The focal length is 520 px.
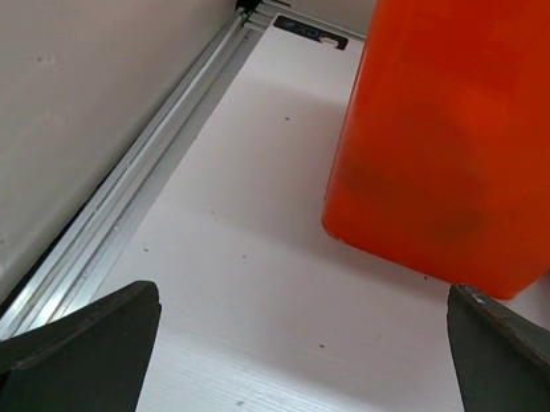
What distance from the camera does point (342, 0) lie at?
794mm

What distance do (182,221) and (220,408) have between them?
0.629 feet

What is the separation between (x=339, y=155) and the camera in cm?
47.0

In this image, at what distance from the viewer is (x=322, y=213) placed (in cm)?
54.4

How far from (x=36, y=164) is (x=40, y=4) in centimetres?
14.0

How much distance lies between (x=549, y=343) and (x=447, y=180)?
0.351 m

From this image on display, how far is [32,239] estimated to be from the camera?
20.19 inches

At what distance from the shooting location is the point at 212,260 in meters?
0.508

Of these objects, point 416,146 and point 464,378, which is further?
point 416,146

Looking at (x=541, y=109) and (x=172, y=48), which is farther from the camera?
(x=172, y=48)

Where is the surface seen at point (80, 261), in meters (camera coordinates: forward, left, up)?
(0.511, 0.186, -0.054)

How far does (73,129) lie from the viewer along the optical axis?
50.1 cm

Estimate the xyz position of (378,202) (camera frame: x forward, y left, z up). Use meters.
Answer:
(0.476, -0.096, 0.003)

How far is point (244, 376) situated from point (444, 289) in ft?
0.742

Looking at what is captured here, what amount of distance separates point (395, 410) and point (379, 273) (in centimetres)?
13.9

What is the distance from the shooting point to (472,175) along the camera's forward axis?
41.2cm

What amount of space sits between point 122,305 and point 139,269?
0.376 m

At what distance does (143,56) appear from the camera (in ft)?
1.912

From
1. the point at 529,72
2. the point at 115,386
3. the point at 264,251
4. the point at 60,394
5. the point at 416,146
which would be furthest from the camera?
the point at 264,251

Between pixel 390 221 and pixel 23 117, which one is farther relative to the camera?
pixel 390 221

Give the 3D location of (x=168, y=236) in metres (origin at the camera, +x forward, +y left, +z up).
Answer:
(0.518, 0.103, -0.030)

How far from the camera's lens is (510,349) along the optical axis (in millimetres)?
94

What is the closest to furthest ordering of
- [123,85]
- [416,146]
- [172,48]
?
[416,146] → [123,85] → [172,48]
